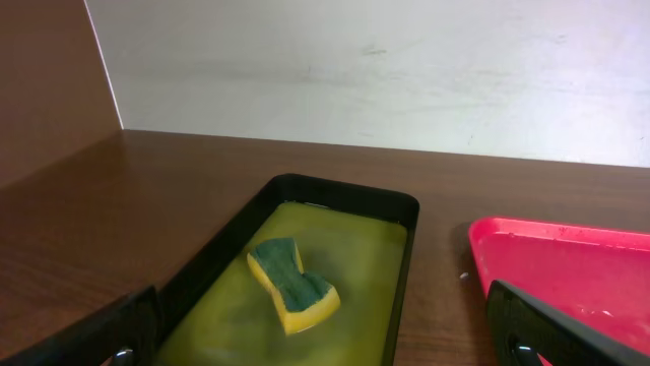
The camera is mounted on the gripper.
What advance is still needed to bring the fingertips level with the sponge at (306, 296)? Give it in cm. Use a full sentence.
Counting only the direction the gripper points, the sponge at (306, 296) is ahead of the jaw tips by 14.0 cm.
Which way should I jog the tool to line it up with the sponge at (306, 296), left or right? Tell me briefly.
The sponge at (306, 296) is positioned to the gripper's left.
